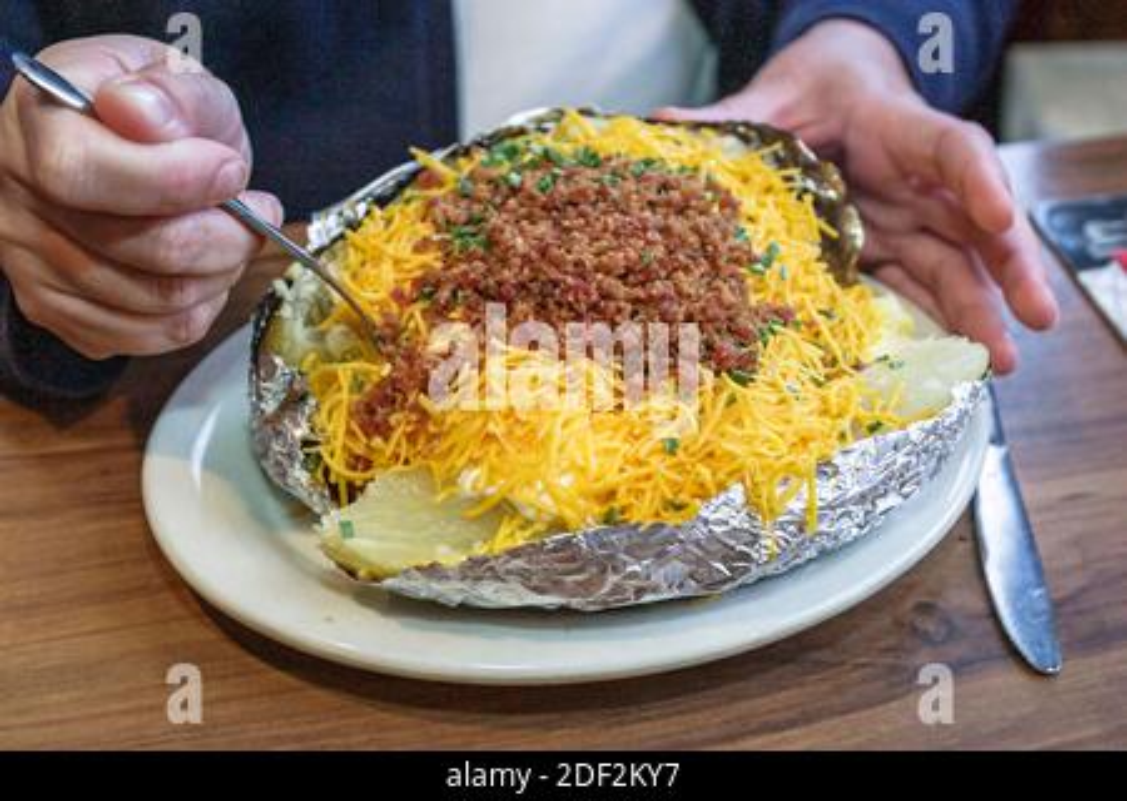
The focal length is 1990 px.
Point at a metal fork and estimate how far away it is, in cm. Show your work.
Location: (229, 206)
Opposite edges: (13, 53), (379, 339)
Size in the image = sqrt((379 - 13)**2 + (339 - 53)**2) = 464 px
Actual size ~ 15.0 cm
Distance = focal length * actual size / size in the image = 1990 * 15.0 / 464 = 64.3 cm
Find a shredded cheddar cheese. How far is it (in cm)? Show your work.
Location: (654, 429)
Opposite edges: (319, 404), (870, 344)
Size in the image = sqrt((870 - 319)**2 + (404 - 344)**2) = 554 px
Actual size ~ 18.4 cm
Distance = focal length * actual size / size in the image = 1990 * 18.4 / 554 = 66.1 cm
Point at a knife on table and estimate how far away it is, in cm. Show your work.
Location: (1013, 556)
Opposite edges: (990, 389), (1040, 672)
Size in the image = sqrt((1040 - 990)**2 + (672 - 389)**2) = 287 px
Actual size ~ 10.0 cm
Distance = focal length * actual size / size in the image = 1990 * 10.0 / 287 = 69.3 cm
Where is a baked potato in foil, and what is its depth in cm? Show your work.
Location: (607, 551)
Opposite edges: (261, 456), (967, 421)
Size in the image = sqrt((967 - 261)**2 + (456 - 421)**2) = 707 px
Actual size ~ 23.1 cm
Distance = focal length * actual size / size in the image = 1990 * 23.1 / 707 = 65.0 cm
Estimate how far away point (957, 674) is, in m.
0.657
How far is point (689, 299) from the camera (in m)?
0.692
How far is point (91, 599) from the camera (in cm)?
69.8
